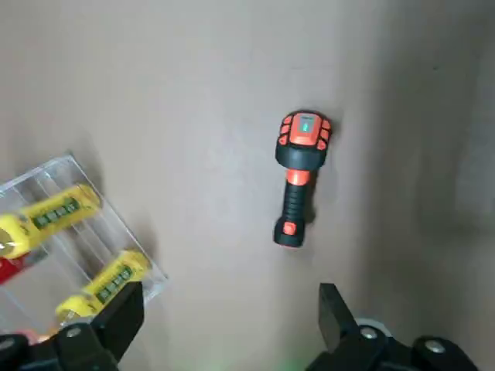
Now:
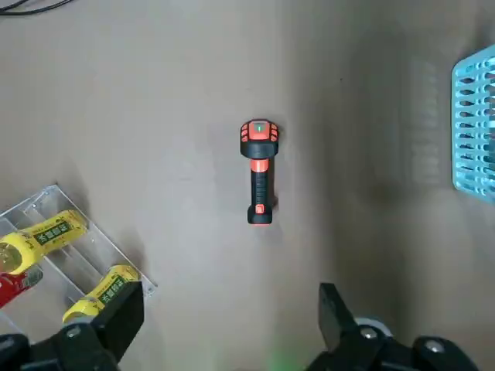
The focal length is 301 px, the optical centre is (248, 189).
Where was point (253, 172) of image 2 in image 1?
[288, 183]
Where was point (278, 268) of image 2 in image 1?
[303, 288]
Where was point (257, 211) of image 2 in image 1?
[286, 230]
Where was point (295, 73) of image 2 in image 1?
[369, 53]
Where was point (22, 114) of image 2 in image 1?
[36, 69]
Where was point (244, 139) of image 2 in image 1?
[283, 140]
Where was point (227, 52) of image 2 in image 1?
[279, 14]
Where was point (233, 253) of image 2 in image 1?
[253, 262]
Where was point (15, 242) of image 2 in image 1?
[9, 227]
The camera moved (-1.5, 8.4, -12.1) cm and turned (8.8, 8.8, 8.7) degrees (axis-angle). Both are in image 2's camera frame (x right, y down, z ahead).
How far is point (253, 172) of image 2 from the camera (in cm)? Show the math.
In image 1: (288, 183)
Lens distortion: small
Without the rotation = (288, 183) rotated by (-8.8, -8.8, -8.7) degrees = (244, 227)
Shift in y = 227 - 172 = 55 px
Pixels from centre = 227 - 189 = 38 px
Depth = (focal length · move down - pixels from centre · move ahead) / shift = (301 · 8.4 - 38 · (-12.1)) / 55 = (2528.4 - (-459.8)) / 55 = 2988.2 / 55 = 54.3 cm
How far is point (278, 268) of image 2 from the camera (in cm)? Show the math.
In image 1: (303, 288)
Lens distortion: small
Without the rotation = (303, 288) rotated by (-8.8, -8.8, -8.7) degrees = (277, 333)
Shift in y = 333 - 268 = 65 px
Pixels from centre = 333 - 189 = 144 px
Depth = (focal length · move down - pixels from centre · move ahead) / shift = (301 · 8.4 - 144 · (-12.1)) / 65 = (2528.4 - (-1742.4)) / 65 = 4270.8 / 65 = 65.7 cm
